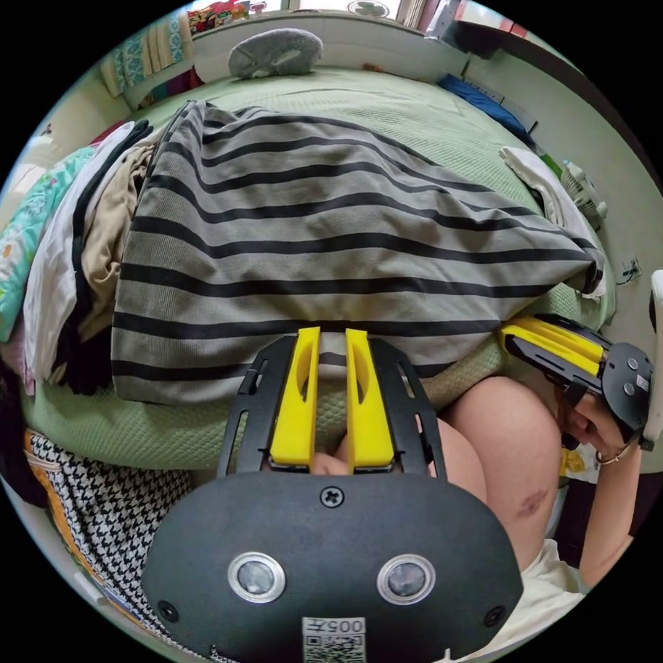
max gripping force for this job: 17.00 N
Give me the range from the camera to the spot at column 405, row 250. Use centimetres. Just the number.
16.5
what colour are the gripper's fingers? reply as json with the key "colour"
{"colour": "yellow"}
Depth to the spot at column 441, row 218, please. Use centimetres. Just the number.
16.9
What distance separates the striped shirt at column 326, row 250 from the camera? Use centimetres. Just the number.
16.0
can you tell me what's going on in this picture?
a person sitting by a bed is using two hand-held grippers near a striped piece of fabric laid out on it, with more clothes piled to the left.
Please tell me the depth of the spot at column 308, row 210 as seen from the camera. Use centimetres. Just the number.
15.9
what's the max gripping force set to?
17.00 N
